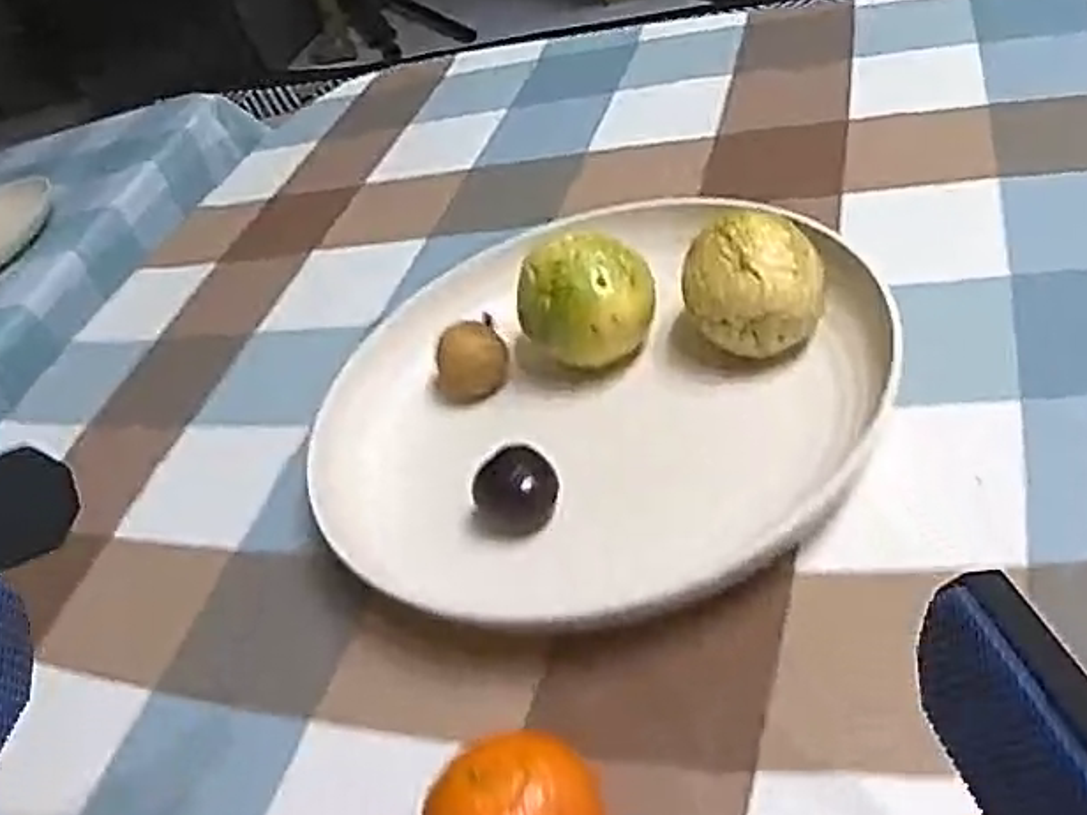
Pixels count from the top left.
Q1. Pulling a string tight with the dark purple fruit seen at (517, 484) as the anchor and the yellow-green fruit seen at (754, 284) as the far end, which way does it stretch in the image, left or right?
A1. Right

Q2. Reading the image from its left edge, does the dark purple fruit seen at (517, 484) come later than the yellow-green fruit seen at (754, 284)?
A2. No

